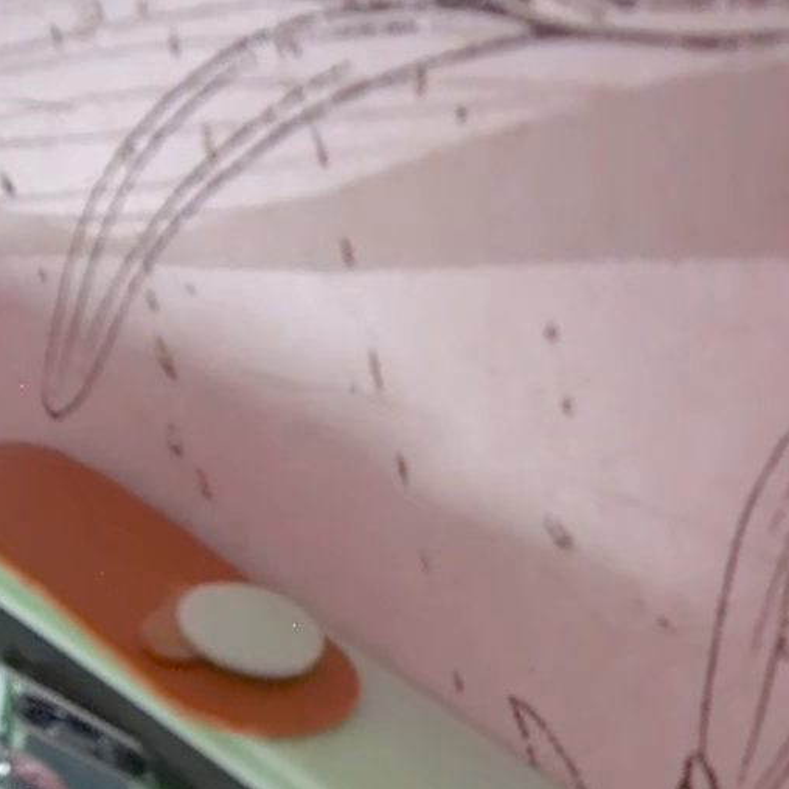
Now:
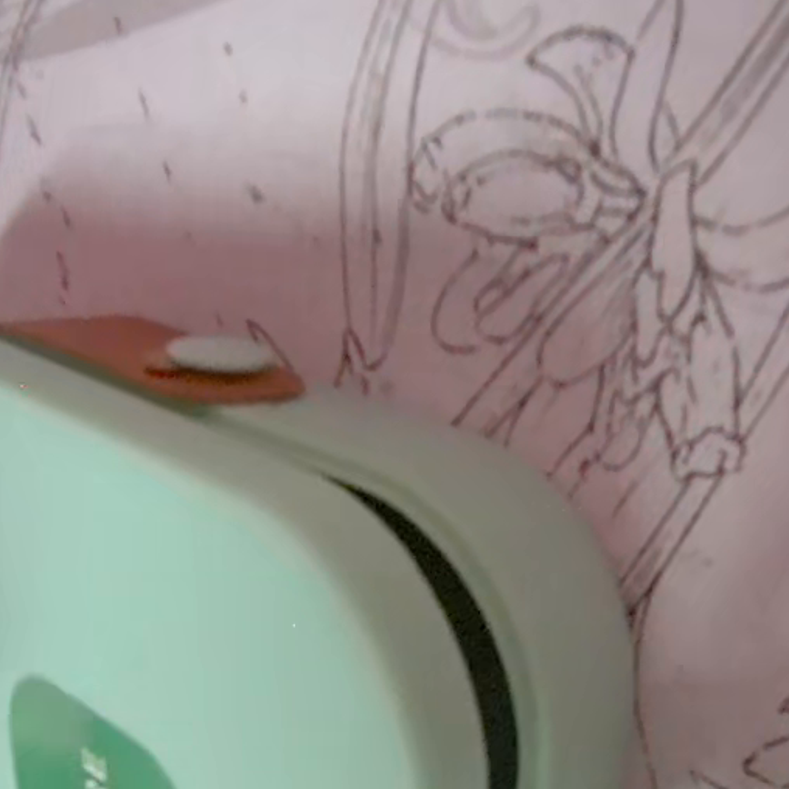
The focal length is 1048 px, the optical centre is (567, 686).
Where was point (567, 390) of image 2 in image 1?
out of view
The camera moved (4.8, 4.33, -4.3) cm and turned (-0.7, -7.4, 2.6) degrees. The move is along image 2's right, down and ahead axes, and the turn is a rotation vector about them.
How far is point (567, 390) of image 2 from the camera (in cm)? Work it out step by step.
In image 1: out of view, so can't triangulate
Depth by eye ≈ 11.2 cm
